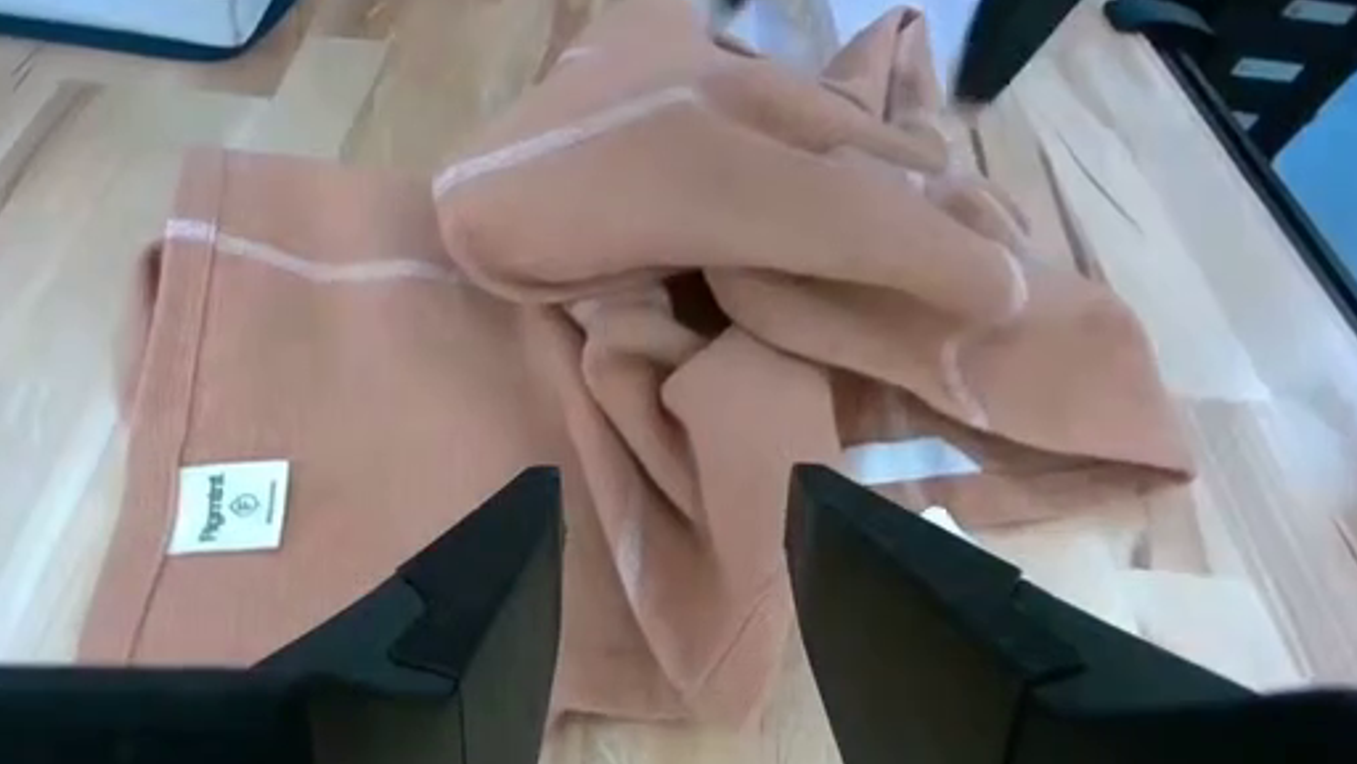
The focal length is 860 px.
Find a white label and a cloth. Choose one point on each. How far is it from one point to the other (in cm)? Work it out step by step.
White label: at (231, 494), depth ≈ 25.3 cm
Cloth: at (708, 285), depth ≈ 26.3 cm
Gap across the image ≈ 15.6 cm
Depth gap = 26.3 - 25.3 = 1.0 cm
Total distance = √(gap across the image² + depth gap²) = √(15.6² + 1.0²) = 15.6 cm
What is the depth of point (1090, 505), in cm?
28.5
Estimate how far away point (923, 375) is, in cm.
26.5
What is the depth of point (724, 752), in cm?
22.3
